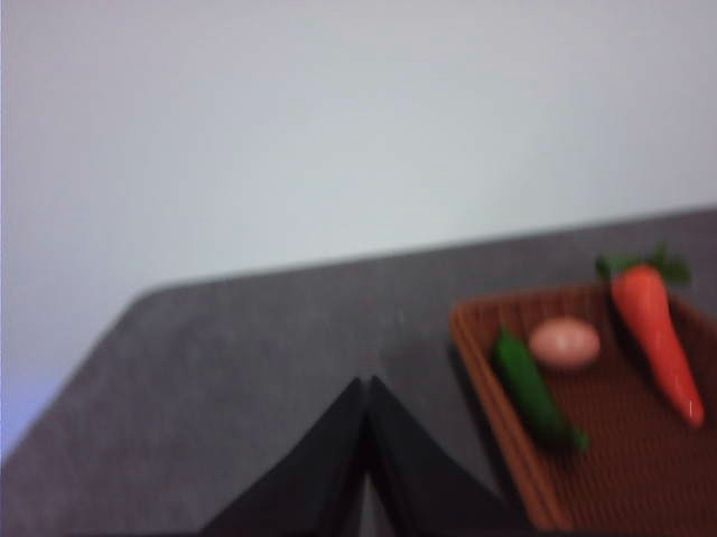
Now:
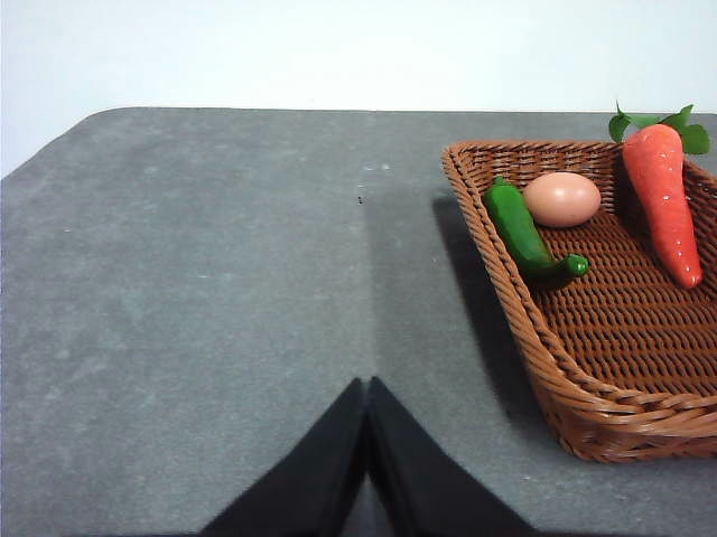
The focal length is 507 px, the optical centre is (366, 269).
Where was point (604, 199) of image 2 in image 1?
[604, 339]
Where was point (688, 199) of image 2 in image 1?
[679, 339]
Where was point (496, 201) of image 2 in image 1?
[504, 360]
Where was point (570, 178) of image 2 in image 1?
[570, 324]
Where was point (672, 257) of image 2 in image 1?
[675, 398]
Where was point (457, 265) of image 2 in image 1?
[480, 423]
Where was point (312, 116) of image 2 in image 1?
[329, 271]
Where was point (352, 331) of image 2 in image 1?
hidden
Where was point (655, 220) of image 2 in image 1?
[653, 362]
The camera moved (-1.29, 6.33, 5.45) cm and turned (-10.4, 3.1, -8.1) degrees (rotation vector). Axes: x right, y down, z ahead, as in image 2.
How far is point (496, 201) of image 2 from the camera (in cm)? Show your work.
In image 1: (504, 360)
Lens distortion: small
Corrected for the turn = (504, 360) rotated by (10.4, -3.1, 8.1) degrees = (465, 283)
Shift in y = 283 - 201 = 82 px
Pixels from centre = 283 - 269 = 14 px
Depth = (focal length * move down - pixels from centre * move ahead) / shift = (507 * 6.33 - 14 * 5.45) / 82 = (3209.31 - 76.3) / 82 = 3133.01 / 82 = 38.2 cm
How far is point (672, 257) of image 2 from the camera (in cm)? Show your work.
In image 1: (675, 398)
Lens distortion: small
Corrected for the turn = (675, 398) rotated by (10.4, -3.1, 8.1) degrees = (615, 339)
Shift in y = 339 - 257 = 82 px
Pixels from centre = 339 - 269 = 70 px
Depth = (focal length * move down - pixels from centre * move ahead) / shift = (507 * 6.33 - 70 * 5.45) / 82 = (3209.31 - 381.5) / 82 = 2827.81 / 82 = 34.5 cm
